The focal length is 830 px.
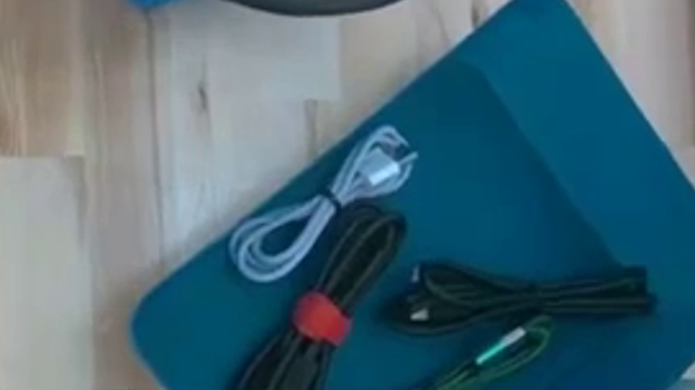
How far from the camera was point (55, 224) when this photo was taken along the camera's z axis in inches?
14.60

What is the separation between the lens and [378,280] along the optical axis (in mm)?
430

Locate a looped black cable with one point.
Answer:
(306,350)

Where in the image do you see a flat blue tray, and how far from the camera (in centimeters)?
[601, 198], 46.9 centimeters

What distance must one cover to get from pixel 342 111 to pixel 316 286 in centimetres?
9.7

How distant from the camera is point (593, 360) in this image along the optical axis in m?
0.46

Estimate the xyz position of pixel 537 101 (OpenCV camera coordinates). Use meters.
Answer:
(0.094, -0.046, 0.458)

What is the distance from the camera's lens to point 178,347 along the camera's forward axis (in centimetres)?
38.3

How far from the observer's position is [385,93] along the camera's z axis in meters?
0.45

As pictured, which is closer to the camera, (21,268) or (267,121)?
(21,268)

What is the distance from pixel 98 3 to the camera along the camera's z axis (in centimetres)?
39.5

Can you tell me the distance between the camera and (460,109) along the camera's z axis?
463 mm

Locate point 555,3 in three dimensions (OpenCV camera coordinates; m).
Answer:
(0.091, -0.086, 0.414)

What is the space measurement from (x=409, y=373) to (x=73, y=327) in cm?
17.1

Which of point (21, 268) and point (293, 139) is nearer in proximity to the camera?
point (21, 268)

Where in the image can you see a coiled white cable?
(306,219)

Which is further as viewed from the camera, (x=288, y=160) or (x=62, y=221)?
(x=288, y=160)

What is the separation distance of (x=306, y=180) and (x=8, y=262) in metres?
0.15

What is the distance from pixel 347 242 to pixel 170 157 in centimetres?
9.3

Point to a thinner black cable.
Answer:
(527, 293)

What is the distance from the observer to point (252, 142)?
16.37 inches
